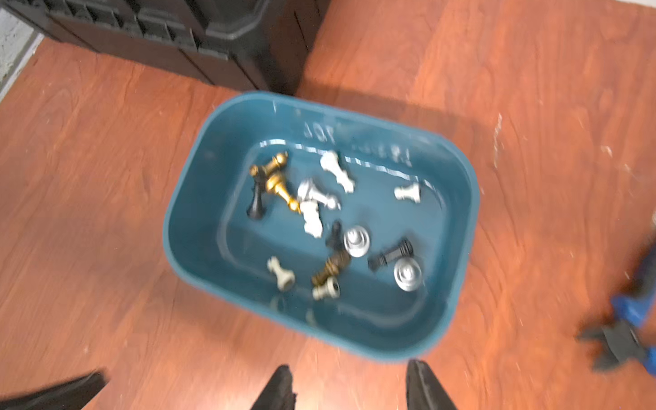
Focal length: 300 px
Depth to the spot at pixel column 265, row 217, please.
Maybe 321 millimetres.
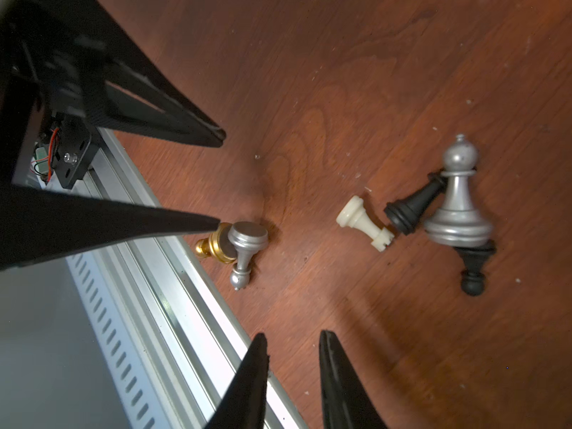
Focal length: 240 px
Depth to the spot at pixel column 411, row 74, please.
Maybe 126 millimetres.
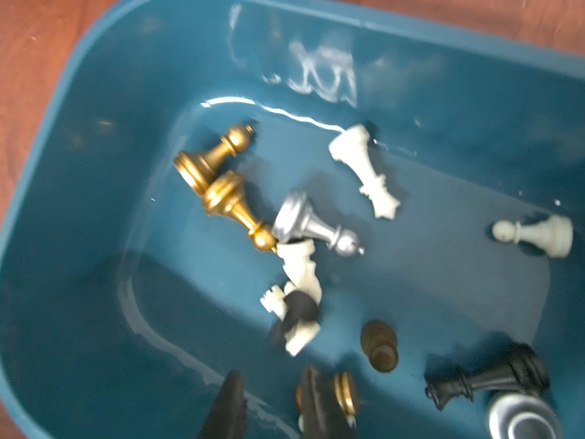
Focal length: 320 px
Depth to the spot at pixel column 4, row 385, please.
Maybe 111 millimetres.
